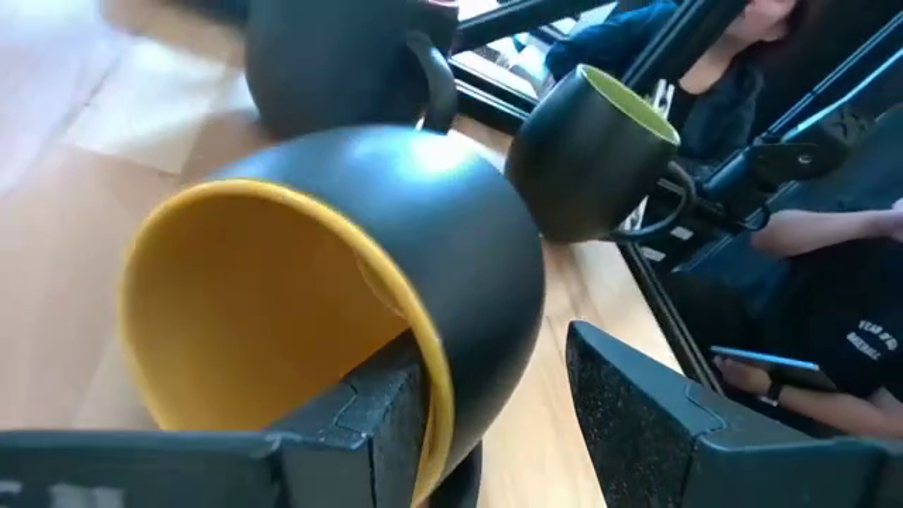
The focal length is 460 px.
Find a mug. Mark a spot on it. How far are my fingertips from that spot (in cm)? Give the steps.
Where the fingertips would meet: at (497, 338), depth ≈ 11.0 cm
Mug: at (356, 239), depth ≈ 8.6 cm
Forward = object depth - fingertip depth = 8.6 - 11.0 = -2.4 cm
Right of the fingertips ≈ -2.9 cm
Down from the fingertips ≈ -2.3 cm
Straight-line distance = √(forward² + right² + down²) = √((-2.4)² + (-2.9)² + (-2.3)²) = 4.4 cm
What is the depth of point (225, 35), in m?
0.301
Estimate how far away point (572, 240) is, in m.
0.336
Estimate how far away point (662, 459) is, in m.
0.065
